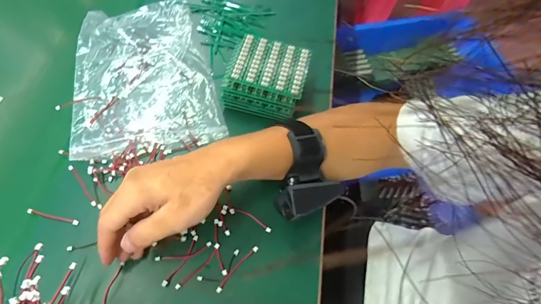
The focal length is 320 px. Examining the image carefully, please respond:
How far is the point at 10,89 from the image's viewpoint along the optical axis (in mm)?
568

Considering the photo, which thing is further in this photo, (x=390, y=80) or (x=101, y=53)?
(x=390, y=80)

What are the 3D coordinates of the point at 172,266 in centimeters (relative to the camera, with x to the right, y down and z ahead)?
(-9.6, 11.2, 30.8)

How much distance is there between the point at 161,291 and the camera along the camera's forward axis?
0.975ft

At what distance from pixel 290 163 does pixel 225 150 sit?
0.211 feet

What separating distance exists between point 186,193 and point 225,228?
0.092 metres

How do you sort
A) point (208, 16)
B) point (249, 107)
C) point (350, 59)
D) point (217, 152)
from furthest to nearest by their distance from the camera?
point (350, 59) → point (208, 16) → point (249, 107) → point (217, 152)

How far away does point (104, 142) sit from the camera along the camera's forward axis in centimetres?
35.7

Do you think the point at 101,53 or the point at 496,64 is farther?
the point at 496,64

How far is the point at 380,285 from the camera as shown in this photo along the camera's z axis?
0.464 meters

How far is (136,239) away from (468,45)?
994 millimetres

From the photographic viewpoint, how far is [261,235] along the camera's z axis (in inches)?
13.36

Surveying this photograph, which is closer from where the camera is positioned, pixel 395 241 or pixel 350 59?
pixel 395 241

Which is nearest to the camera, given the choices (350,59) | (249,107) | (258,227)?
(258,227)

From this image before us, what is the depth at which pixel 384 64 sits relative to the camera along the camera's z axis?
92.9 cm

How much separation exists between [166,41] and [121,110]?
12.8 centimetres

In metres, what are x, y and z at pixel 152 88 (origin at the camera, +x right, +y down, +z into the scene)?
(-0.153, -0.082, 0.405)

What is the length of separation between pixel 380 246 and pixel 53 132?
650 mm

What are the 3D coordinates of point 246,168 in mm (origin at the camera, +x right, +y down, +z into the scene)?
(-22, 14, 284)

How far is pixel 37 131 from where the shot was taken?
2.006 feet

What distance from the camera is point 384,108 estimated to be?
38.4cm

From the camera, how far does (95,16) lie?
1.464 feet

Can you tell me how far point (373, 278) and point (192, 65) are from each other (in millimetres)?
392
